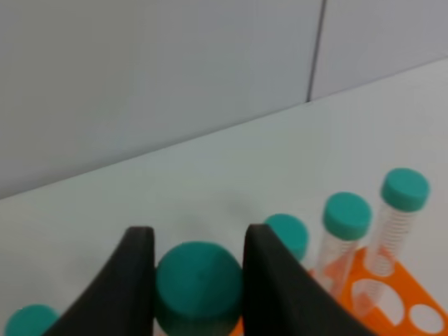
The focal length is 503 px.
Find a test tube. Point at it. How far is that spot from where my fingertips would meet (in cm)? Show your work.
Where the fingertips would meet: at (200, 261), depth ≈ 12.4 cm
Test tube: at (199, 284), depth ≈ 10.9 cm
Forward = object depth - fingertip depth = 10.9 - 12.4 = -1.5 cm
Right of the fingertips ≈ -0.1 cm
Down from the fingertips ≈ 0.1 cm
Distance = sqrt(forward^2 + right^2 + down^2) = sqrt((-1.5)^2 + (-0.1)^2 + 0.1^2) = 1.5 cm
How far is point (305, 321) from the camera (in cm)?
8.2
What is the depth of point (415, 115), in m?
0.435
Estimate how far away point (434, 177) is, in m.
0.374
